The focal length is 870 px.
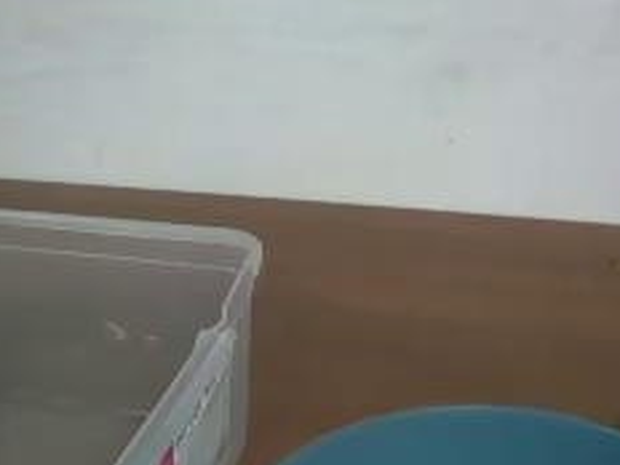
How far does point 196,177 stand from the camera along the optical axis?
667mm

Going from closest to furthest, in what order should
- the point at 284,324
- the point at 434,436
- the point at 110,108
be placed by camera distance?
the point at 434,436 → the point at 284,324 → the point at 110,108

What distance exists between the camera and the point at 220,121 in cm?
64.4

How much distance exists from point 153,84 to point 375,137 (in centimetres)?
16.7

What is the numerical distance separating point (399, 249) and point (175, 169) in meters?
0.193

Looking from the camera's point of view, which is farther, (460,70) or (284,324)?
(460,70)

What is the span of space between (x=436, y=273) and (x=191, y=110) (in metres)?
0.223

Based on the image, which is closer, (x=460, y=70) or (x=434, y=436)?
(x=434, y=436)

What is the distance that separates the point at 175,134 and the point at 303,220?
120 millimetres

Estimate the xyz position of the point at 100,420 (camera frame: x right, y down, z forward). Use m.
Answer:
(-0.101, 0.091, 0.404)

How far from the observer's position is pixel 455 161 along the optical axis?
61.8cm

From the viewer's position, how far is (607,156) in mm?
594

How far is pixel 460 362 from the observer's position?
459 mm

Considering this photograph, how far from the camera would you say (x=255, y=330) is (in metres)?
0.488

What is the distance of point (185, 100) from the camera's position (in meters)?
0.642

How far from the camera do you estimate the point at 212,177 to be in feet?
2.178

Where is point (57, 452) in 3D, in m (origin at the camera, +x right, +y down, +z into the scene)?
(-0.116, 0.101, 0.381)

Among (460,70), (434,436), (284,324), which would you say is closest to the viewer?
(434,436)

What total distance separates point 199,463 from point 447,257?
30.8cm

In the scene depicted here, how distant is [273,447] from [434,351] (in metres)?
0.117

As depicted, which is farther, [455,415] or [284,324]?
[284,324]

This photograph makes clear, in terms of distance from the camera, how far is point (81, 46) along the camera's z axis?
0.643m

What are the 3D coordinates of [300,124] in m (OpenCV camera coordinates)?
(-0.008, -0.075, 0.631)
